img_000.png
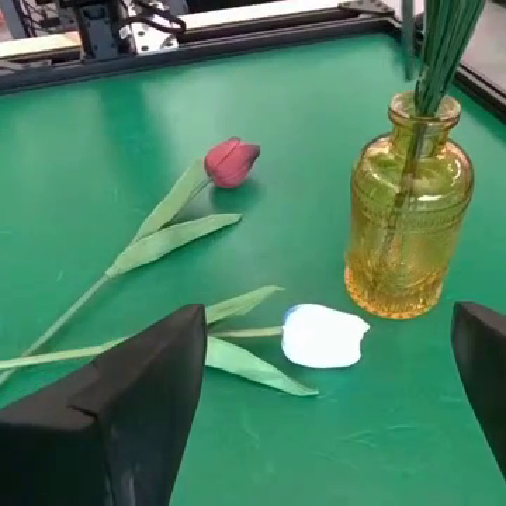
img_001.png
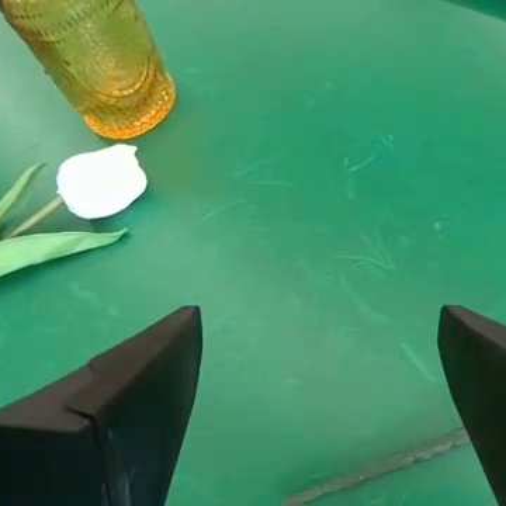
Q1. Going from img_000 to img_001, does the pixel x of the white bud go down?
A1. yes

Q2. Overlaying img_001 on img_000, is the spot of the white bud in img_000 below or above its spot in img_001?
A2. below

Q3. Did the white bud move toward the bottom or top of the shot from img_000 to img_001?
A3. top

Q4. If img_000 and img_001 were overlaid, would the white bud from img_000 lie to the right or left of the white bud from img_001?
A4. right

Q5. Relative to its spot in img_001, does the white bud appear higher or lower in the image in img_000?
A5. lower

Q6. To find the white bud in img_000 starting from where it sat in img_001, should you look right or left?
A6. right

